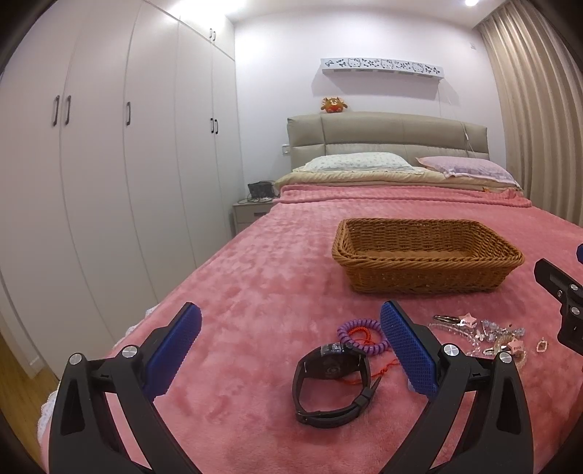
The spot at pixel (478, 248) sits 0.30 m from the camera.
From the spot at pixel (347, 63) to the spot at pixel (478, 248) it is 1.98 m.
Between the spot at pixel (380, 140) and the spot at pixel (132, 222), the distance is 1.79 m.
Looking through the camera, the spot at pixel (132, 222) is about 0.86 m away.
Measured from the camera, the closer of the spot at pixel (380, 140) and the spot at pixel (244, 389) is the spot at pixel (244, 389).
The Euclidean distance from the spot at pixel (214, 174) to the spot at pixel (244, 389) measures 1.65 m.
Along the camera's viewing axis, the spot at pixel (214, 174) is 1.58 m out.
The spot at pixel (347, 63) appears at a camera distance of 1.48 m.
